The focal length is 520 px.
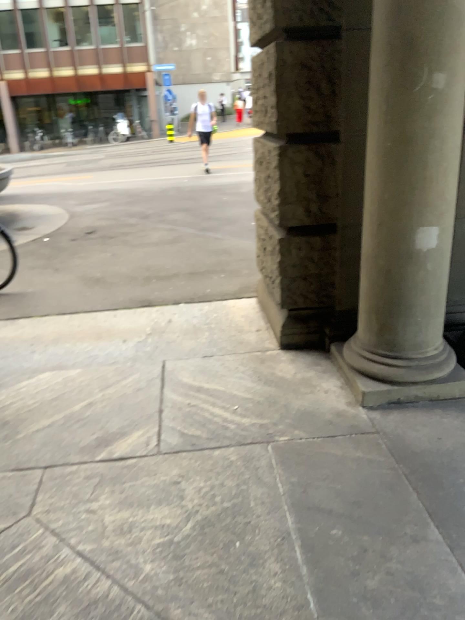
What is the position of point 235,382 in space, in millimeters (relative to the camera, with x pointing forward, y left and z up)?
(2877, -19, -439)

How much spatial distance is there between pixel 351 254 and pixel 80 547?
210 cm

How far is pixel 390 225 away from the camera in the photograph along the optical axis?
8.07ft

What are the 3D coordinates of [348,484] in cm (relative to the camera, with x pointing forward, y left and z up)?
(207, -47, -72)

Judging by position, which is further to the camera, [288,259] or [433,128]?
[288,259]

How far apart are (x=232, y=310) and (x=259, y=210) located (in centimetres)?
91

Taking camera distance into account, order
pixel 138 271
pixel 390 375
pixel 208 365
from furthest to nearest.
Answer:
pixel 138 271 > pixel 208 365 > pixel 390 375

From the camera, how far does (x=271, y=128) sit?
2.94 metres

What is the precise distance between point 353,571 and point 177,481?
782 millimetres

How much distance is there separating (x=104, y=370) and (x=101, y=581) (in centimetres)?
152

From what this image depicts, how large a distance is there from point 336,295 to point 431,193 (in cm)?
100

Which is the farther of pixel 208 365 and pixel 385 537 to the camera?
pixel 208 365

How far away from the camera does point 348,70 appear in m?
2.76

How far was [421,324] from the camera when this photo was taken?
101 inches

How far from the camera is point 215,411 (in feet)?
8.59

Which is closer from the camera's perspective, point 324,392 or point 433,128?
point 433,128

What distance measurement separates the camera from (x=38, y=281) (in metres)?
4.77

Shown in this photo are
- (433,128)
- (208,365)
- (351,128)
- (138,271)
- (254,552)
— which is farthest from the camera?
(138,271)

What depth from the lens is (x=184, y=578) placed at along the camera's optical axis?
170cm

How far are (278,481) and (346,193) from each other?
1660 mm

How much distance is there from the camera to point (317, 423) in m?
2.47

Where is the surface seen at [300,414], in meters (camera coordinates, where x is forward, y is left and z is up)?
(2.56, -0.34, -0.54)

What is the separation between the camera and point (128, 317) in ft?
12.8
